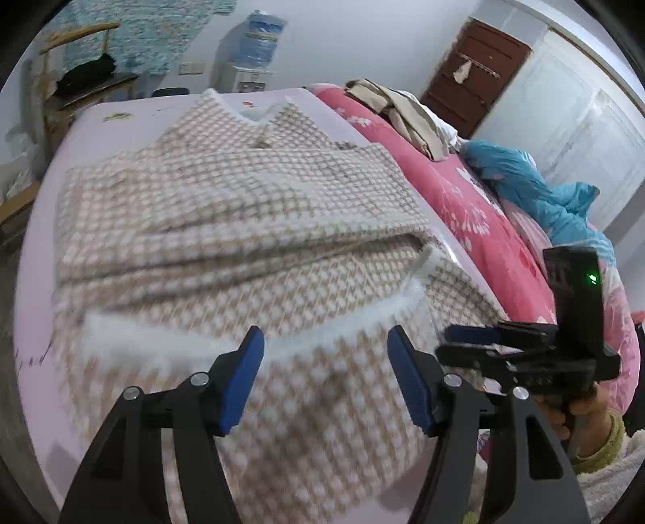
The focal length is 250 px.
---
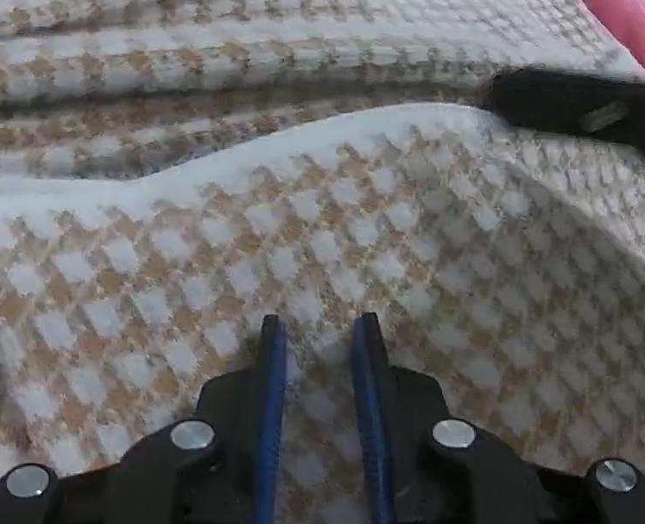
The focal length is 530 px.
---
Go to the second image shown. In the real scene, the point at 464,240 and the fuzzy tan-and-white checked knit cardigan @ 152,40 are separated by 10.2 centimetres, point to point.
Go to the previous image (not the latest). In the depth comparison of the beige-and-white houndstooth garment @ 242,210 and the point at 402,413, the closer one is the point at 402,413.
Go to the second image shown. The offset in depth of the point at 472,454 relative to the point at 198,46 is -5.7 centimetres.
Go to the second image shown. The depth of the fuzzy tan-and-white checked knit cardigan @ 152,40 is 13.2 centimetres.
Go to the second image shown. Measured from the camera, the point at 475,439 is 7.9 centimetres away.
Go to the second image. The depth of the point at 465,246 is 13.9 centimetres.
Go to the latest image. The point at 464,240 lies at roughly 14.0 centimetres from the camera.
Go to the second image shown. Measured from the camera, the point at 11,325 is 9.8 centimetres away.
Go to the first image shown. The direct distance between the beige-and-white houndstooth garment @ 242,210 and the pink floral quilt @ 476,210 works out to 44.3 centimetres.
